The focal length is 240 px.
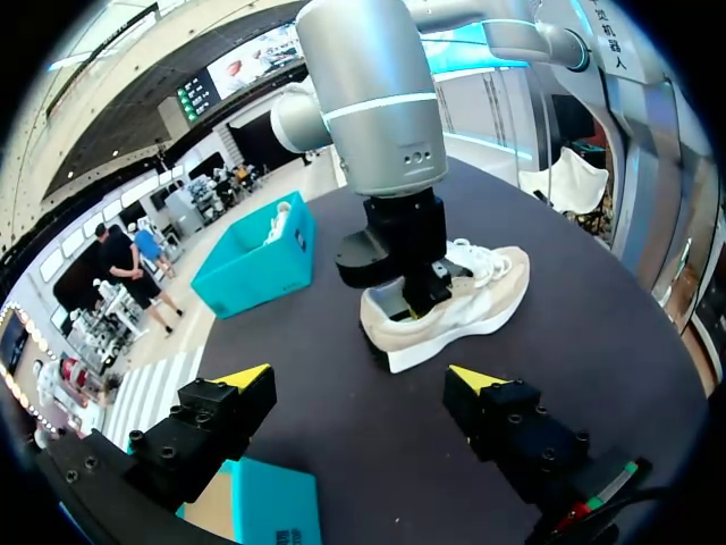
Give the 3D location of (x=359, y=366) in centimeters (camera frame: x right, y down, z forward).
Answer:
(-0.2, 13.6, 35.4)

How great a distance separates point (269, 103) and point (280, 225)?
7.884 meters

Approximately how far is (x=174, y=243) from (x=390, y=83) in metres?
7.500

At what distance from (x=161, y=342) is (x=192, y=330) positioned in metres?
0.747

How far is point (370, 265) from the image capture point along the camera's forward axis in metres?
0.219

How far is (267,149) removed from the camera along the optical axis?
21.637 feet

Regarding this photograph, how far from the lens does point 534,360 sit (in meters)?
0.249

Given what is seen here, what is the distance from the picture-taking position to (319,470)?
240 millimetres

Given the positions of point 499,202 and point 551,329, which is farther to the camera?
point 499,202

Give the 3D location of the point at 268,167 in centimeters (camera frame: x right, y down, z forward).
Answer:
(-303.6, -364.3, 689.5)

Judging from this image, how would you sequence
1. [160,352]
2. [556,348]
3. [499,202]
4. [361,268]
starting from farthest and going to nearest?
[160,352], [499,202], [556,348], [361,268]

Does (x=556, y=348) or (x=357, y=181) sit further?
(x=556, y=348)

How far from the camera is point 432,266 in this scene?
24.5 centimetres

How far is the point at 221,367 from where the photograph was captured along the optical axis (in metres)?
0.449

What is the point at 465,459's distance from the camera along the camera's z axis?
0.651 feet

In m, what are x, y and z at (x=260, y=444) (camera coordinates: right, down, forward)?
(-0.158, 0.262, 0.289)

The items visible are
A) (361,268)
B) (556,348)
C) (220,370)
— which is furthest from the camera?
(220,370)

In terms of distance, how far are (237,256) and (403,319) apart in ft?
2.275

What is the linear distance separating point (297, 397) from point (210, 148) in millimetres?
8425

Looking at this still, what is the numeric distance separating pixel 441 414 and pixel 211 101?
8581 mm

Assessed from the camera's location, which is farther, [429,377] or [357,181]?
[429,377]

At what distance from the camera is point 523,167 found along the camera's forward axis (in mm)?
2379

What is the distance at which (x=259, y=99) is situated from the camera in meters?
5.527
